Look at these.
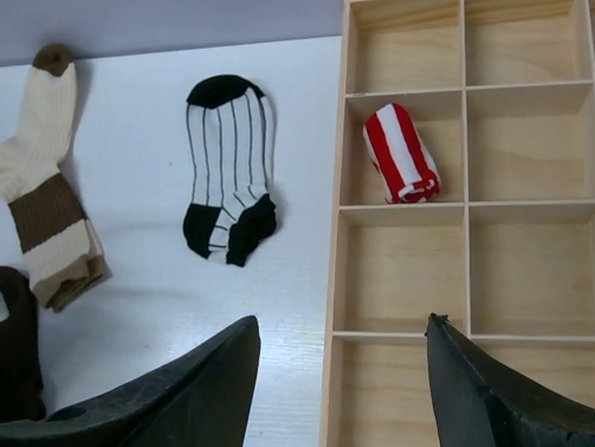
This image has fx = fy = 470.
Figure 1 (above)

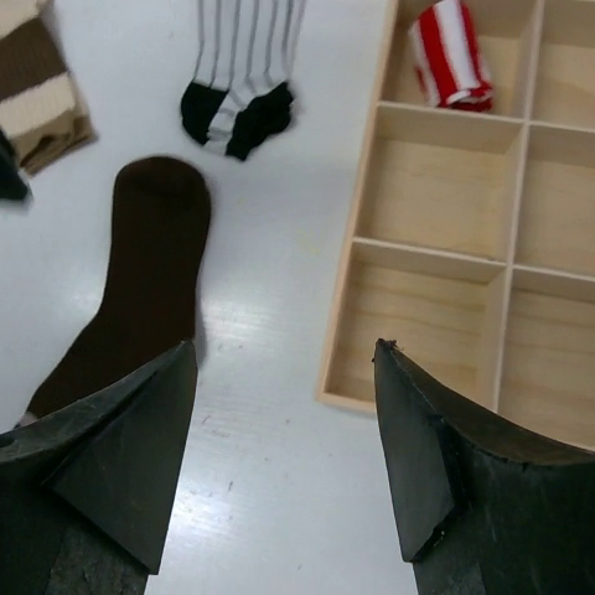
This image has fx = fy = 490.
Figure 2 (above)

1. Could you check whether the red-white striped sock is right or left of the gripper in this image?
right
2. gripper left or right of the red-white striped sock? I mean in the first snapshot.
left
